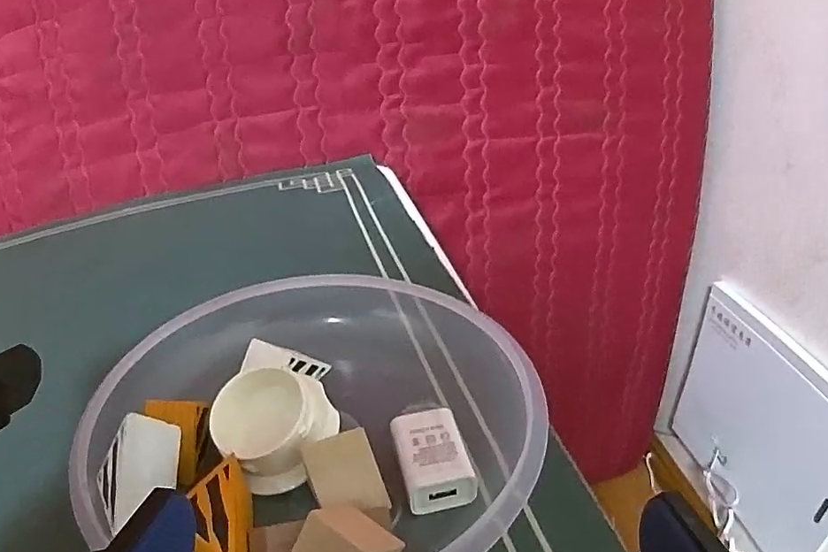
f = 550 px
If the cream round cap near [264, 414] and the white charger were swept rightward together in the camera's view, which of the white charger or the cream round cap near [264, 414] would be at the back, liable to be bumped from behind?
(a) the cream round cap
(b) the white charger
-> (a) the cream round cap
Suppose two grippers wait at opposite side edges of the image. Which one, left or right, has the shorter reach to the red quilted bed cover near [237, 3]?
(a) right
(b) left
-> (b) left
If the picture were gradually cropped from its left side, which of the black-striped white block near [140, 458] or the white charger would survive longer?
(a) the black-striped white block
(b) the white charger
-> (b) the white charger
